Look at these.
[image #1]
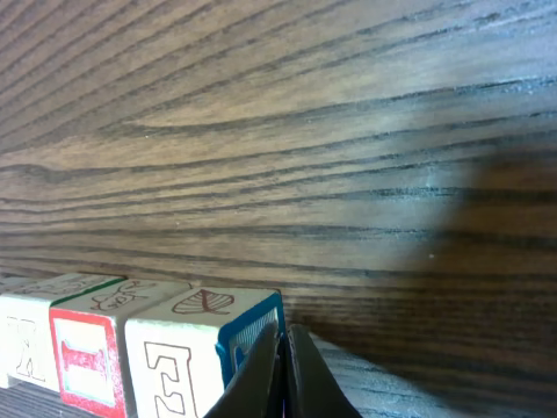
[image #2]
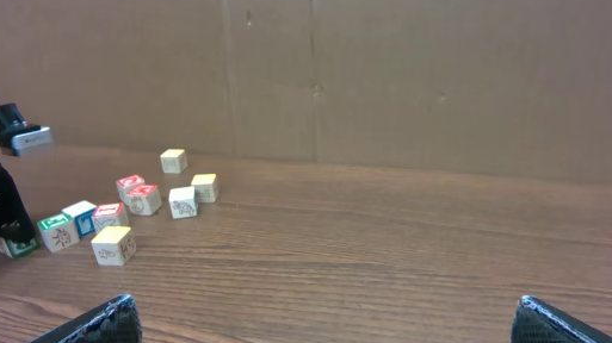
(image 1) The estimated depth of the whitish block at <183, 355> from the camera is 0.087 m.
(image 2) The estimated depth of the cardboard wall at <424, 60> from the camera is 0.543 m.
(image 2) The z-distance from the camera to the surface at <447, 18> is 0.512 m.
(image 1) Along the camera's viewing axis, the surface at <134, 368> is 0.095 m out.
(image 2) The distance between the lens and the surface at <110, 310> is 0.085 m.
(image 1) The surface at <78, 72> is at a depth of 0.138 m.
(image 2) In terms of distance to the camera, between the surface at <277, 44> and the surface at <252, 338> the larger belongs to the surface at <277, 44>.
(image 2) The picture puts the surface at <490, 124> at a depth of 0.551 m.
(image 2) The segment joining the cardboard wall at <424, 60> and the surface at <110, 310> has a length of 0.538 m.
